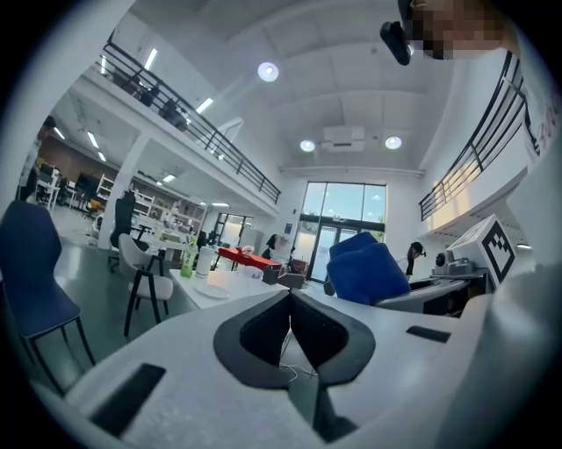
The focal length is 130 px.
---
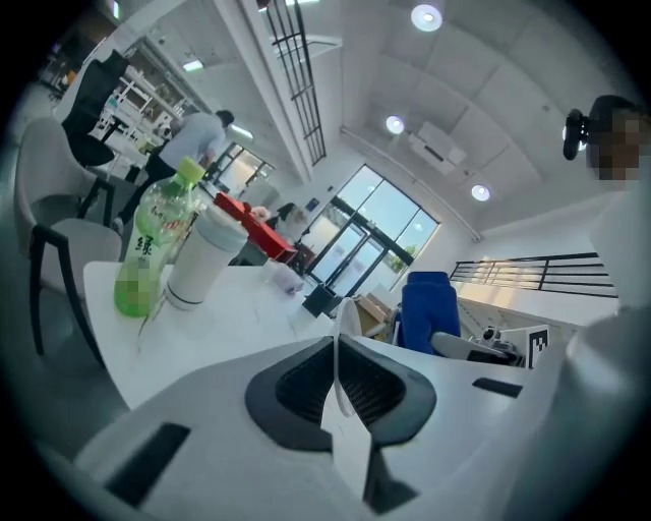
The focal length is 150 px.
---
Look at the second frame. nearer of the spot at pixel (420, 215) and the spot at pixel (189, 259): the spot at pixel (189, 259)
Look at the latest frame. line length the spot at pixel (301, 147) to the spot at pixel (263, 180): 189 cm
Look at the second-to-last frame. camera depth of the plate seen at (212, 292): 54 cm
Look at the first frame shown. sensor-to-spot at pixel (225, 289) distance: 61 cm
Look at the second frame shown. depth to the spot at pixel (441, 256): 461 cm
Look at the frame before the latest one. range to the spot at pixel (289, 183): 645 cm
